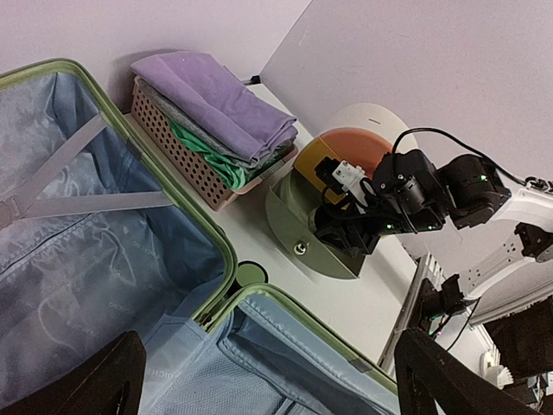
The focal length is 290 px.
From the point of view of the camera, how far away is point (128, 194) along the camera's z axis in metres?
0.32

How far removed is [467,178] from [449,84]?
426mm

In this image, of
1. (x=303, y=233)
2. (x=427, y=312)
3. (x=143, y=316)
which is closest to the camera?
(x=143, y=316)

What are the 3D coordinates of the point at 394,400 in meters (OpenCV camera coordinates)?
(0.191, 0.298, 0.343)

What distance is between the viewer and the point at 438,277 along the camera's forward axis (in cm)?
75.3

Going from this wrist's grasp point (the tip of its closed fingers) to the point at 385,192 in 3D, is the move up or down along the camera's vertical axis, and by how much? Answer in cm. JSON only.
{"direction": "up", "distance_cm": 6.4}

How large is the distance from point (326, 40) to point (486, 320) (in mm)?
960

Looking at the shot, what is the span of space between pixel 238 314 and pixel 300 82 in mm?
675

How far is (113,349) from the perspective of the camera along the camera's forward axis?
0.248ft

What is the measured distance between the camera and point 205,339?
10.60 inches

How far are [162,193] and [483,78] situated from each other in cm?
71.1

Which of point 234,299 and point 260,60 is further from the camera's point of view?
point 260,60

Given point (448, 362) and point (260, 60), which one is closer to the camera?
point (448, 362)

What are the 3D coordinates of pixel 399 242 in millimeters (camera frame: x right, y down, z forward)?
(391, 119, 803)

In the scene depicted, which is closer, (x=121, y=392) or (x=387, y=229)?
(x=121, y=392)

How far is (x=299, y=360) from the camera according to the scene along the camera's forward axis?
346 mm

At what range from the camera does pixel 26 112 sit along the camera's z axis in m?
0.34

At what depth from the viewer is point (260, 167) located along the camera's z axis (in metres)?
0.49

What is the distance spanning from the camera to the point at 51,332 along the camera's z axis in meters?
0.26

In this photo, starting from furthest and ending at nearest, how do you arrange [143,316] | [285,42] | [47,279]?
[285,42] → [143,316] → [47,279]

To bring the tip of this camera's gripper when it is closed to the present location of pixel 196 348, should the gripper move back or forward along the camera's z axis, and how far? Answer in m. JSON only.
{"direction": "forward", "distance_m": 0.168}

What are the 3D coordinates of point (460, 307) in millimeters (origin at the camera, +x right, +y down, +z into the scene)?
(442, 239, 540)

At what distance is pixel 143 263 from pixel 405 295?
0.62 meters

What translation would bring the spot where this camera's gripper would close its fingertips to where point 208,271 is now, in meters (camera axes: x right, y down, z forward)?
(-0.074, 0.035, 0.270)

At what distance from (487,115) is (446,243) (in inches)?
14.78

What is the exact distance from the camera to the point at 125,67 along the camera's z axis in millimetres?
459

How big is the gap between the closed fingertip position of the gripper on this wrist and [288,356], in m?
0.30
